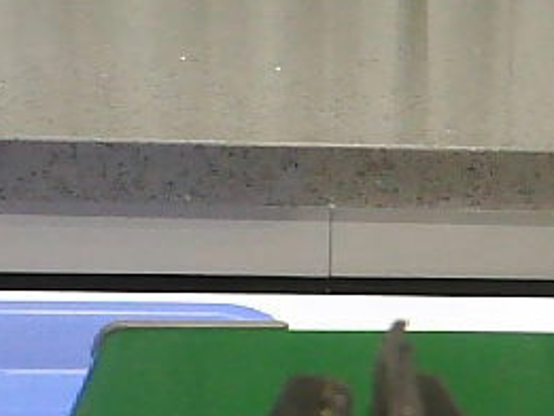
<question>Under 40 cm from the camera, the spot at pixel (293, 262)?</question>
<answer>no</answer>
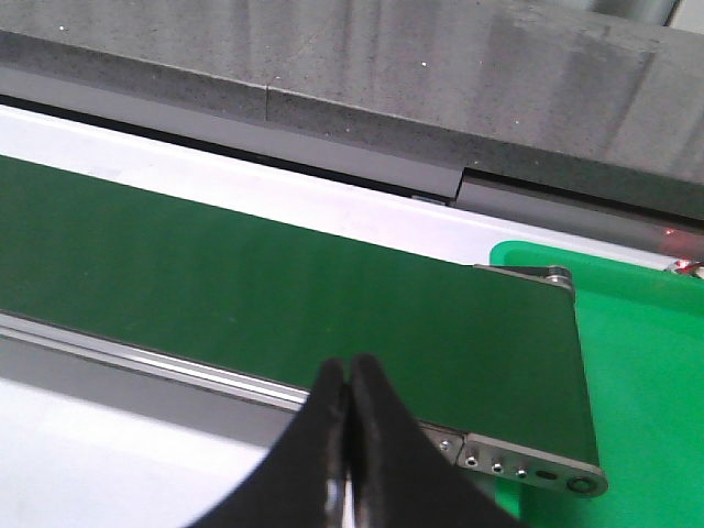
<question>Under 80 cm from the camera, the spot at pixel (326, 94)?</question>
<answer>yes</answer>
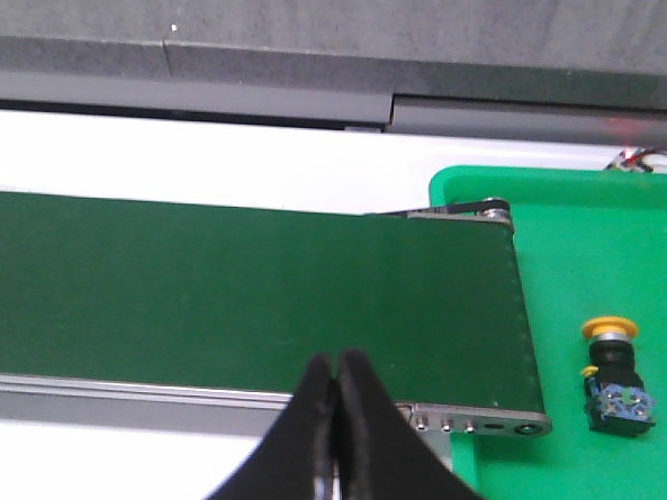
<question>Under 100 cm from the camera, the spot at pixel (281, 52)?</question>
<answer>yes</answer>
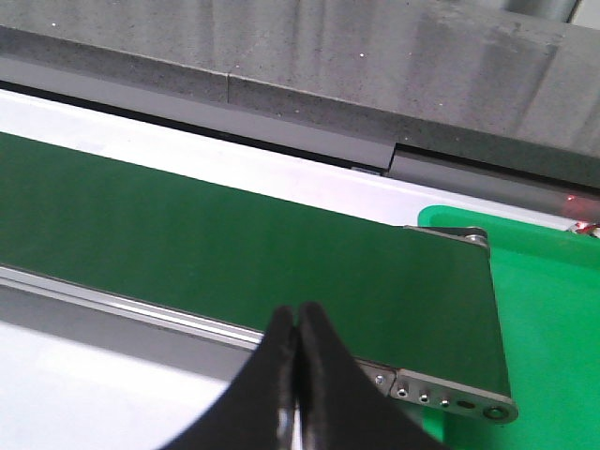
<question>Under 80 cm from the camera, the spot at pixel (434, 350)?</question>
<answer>yes</answer>
